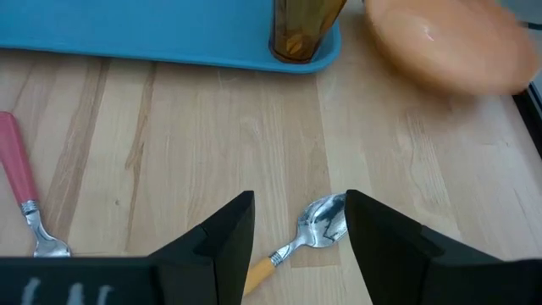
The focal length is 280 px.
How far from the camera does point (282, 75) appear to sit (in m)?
0.319

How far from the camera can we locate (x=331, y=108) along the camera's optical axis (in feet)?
1.029

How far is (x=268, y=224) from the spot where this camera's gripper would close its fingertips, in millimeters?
149

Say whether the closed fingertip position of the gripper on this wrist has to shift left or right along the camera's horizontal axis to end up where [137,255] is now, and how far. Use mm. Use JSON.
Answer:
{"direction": "left", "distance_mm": 120}

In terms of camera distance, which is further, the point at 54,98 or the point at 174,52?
the point at 174,52

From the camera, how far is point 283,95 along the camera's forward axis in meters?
0.309

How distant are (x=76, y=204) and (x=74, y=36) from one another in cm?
18.5

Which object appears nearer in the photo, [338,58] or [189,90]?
[189,90]

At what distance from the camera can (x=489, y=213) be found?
0.978ft

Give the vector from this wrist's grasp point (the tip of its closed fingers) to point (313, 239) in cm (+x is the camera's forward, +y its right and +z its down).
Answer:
(13.4, 2.6, 5.7)

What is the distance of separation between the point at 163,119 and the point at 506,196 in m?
0.388

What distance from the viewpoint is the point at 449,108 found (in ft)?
1.141

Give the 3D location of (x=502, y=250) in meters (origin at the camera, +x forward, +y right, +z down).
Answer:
(0.284, 0.240, 0.101)

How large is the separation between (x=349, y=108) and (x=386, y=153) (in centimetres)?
6.6

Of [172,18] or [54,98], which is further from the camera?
[172,18]

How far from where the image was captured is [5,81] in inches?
10.15

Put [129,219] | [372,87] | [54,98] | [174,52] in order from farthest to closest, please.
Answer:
[372,87] > [174,52] > [54,98] > [129,219]

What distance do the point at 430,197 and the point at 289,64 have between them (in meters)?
0.209

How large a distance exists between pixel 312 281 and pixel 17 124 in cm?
29.7

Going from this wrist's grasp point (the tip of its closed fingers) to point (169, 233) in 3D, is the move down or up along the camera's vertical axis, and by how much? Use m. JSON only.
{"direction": "down", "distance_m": 0.049}

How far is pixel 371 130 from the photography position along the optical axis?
312 mm

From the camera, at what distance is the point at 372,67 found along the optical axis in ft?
1.151

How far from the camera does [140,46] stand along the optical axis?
29.8 centimetres

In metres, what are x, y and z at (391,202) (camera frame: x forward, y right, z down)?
(0.282, 0.123, 0.050)

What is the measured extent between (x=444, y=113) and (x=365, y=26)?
15.8 centimetres

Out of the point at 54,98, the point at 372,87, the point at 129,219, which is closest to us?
the point at 129,219

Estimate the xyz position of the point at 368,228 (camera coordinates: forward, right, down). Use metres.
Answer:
(0.084, 0.030, 0.023)
